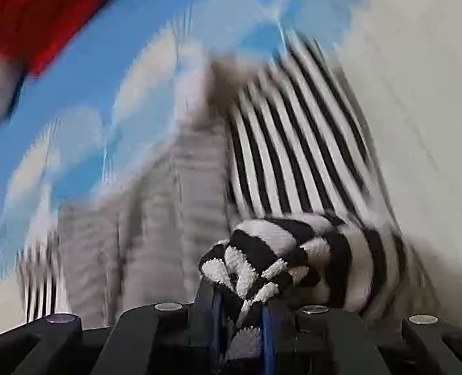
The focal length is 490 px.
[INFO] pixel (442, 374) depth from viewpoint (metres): 0.07
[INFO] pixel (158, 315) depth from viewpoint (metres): 0.09
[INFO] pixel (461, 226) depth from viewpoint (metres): 0.31
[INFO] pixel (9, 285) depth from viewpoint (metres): 0.69
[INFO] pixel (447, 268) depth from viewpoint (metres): 0.31
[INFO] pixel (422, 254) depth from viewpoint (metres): 0.32
